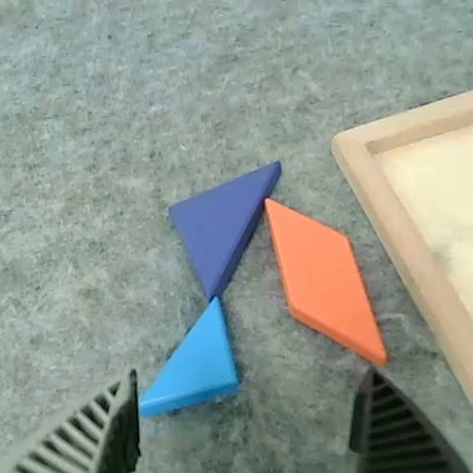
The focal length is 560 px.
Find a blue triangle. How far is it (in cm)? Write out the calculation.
Position in the image: (194, 363)
Endpoints: (173, 353), (226, 393)
Apparent size = √((226 - 173)² + (393 - 353)²) = 66 px
Real size ≈ 2.2 cm
Distance from the camera = focal length · real size / apparent size = 560 · 2.2 / 66 = 18.7 cm
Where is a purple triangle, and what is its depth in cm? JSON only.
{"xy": [225, 220], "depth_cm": 21.1}
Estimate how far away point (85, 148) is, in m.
0.252
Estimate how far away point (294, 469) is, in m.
0.168
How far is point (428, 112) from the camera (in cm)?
22.1
